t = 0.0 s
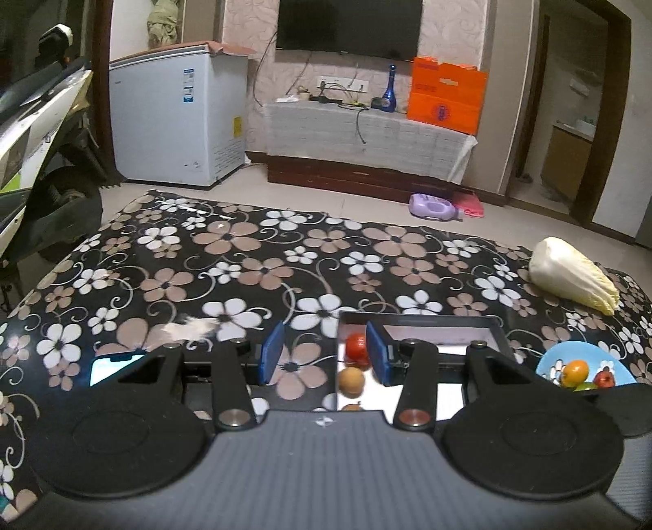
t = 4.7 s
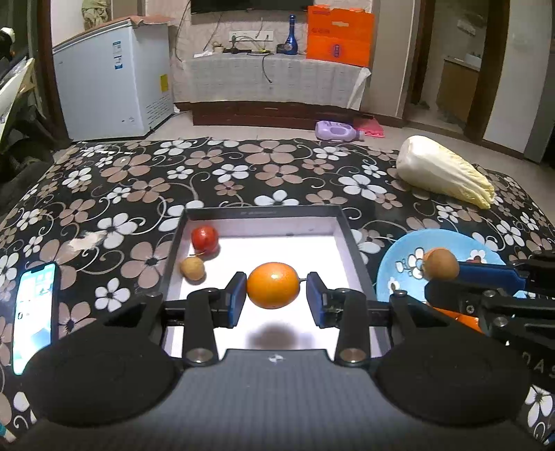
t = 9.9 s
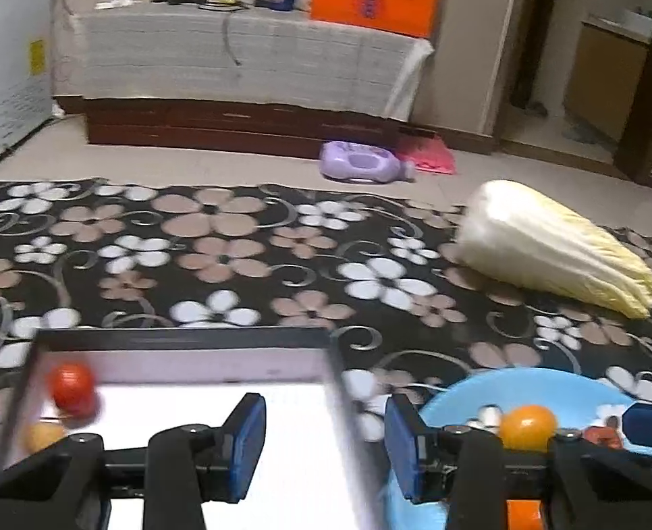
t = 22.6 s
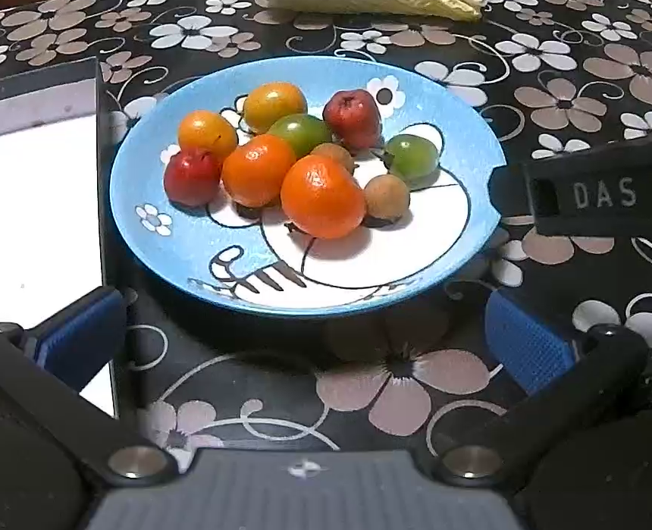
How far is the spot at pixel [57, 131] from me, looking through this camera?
14.1 in from the camera.
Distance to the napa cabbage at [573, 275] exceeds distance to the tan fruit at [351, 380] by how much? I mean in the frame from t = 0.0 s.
Roughly 4.3 in.
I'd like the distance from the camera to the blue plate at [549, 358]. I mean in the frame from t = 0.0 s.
10.1 in or so.
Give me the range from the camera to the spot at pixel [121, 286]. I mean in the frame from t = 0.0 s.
The camera is 13.2 in from the spot at pixel [121, 286].
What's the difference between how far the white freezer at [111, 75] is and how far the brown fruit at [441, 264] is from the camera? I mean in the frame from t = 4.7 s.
44.8 in.
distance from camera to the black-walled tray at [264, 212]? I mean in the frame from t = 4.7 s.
The camera is 11.1 in from the black-walled tray at [264, 212].
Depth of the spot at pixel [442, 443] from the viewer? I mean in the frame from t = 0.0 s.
2.0 in or so.
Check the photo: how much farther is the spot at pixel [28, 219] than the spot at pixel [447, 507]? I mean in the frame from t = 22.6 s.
Just about 9.5 in.
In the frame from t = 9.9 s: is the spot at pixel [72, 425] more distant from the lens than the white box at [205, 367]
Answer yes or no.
No.
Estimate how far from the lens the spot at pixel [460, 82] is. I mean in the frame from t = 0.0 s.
Approximately 52.3 in.
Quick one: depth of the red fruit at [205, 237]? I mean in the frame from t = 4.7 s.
Approximately 10.3 in.
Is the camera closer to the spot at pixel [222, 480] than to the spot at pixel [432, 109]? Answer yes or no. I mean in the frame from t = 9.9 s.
Yes.
